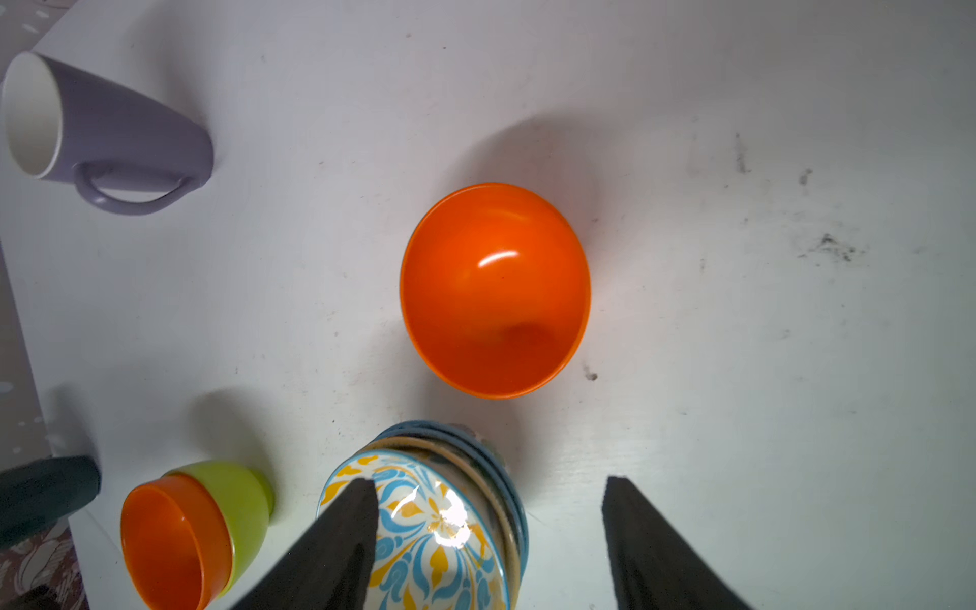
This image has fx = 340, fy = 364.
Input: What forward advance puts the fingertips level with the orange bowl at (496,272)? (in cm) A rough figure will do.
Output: 16 centimeters
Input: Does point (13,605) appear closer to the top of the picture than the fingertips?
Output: no
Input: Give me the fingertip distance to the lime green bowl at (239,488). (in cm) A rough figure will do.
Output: 32 centimeters
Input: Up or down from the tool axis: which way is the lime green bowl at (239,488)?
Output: down
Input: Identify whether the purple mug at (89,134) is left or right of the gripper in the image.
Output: left
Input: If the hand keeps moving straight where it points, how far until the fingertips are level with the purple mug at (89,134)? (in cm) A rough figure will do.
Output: 20 centimeters
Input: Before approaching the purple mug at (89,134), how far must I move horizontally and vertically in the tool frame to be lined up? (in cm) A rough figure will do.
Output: 29 centimeters left; 8 centimeters up
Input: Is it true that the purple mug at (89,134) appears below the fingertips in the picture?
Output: no
